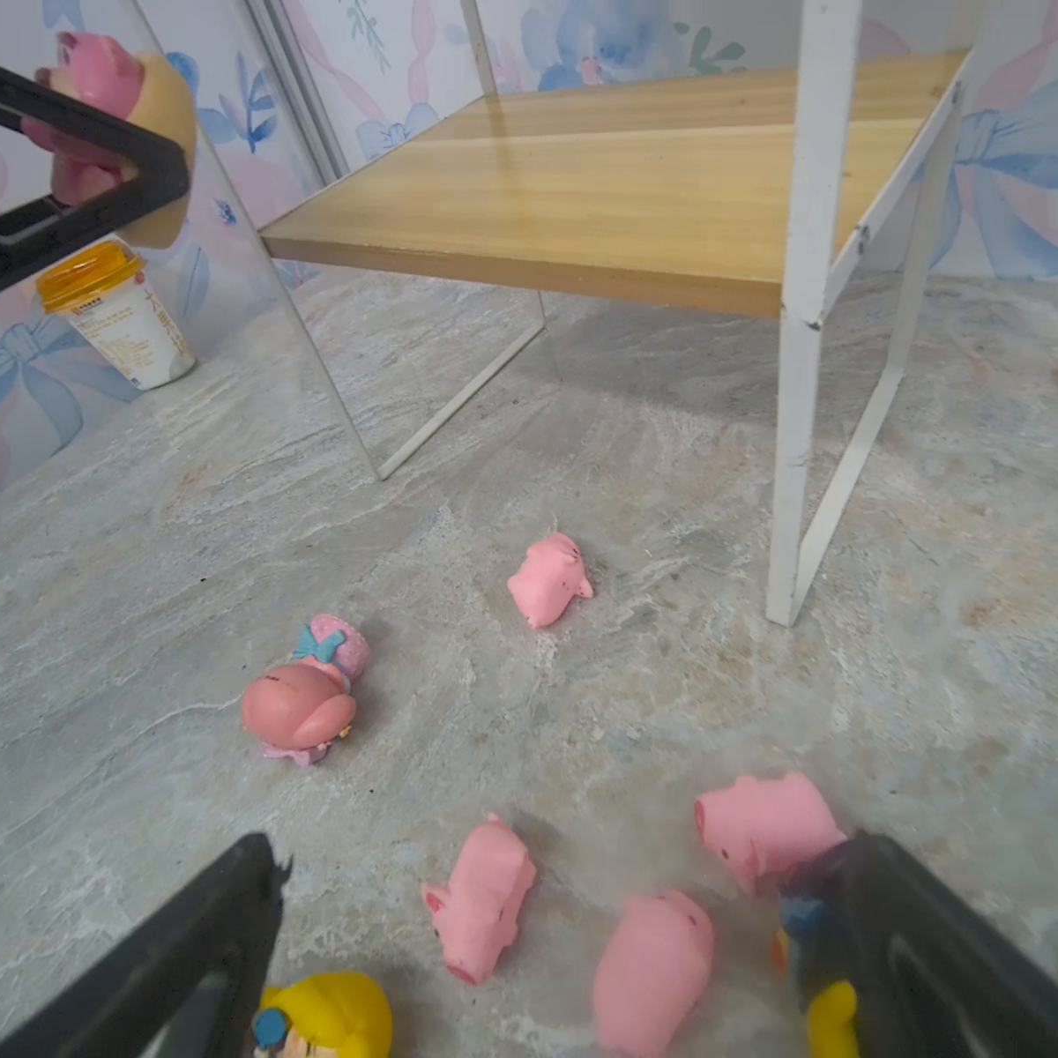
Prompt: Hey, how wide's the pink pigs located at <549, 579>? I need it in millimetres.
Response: Roughly 38 millimetres.

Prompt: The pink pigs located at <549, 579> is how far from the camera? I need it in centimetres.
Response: 29 centimetres, roughly.

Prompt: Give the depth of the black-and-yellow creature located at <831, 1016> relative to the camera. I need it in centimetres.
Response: About 16 centimetres from the camera.

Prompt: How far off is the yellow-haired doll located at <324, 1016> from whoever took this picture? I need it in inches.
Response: Roughly 7 inches from the viewpoint.

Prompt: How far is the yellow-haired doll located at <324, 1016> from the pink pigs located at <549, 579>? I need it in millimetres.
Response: I'd say 174 millimetres.

